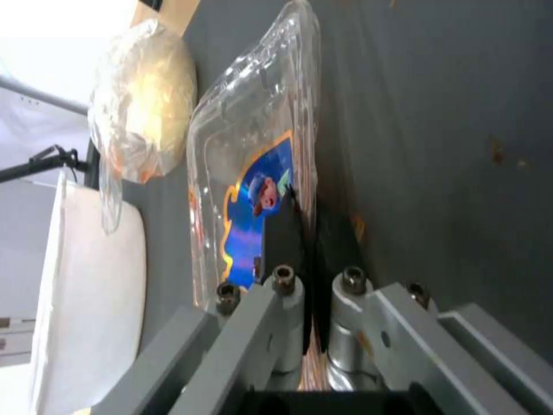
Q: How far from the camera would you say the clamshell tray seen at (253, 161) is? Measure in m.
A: 0.170 m
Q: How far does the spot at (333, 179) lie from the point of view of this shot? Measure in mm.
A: 138 mm
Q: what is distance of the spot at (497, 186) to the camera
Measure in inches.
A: 3.5 in
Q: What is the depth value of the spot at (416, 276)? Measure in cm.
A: 10.6 cm
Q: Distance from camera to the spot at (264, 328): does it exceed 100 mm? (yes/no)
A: no
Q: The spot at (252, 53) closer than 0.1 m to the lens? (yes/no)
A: no
